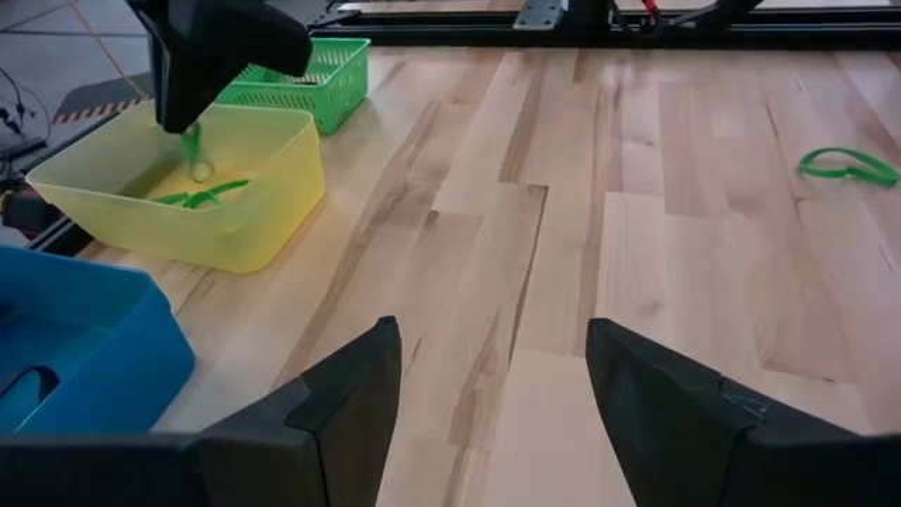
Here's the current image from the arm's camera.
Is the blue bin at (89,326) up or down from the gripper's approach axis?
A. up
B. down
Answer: B
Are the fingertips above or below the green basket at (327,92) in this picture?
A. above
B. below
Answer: B
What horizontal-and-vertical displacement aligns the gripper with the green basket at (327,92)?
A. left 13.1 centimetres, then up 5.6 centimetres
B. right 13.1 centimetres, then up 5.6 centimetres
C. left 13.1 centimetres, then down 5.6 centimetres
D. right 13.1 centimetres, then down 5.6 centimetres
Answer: A
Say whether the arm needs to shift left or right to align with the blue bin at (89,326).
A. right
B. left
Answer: B
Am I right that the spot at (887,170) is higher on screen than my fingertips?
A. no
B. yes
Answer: B
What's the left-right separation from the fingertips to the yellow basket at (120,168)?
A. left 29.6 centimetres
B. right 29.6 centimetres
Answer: A
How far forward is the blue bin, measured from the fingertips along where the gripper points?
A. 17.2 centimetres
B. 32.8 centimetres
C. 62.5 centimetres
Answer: A
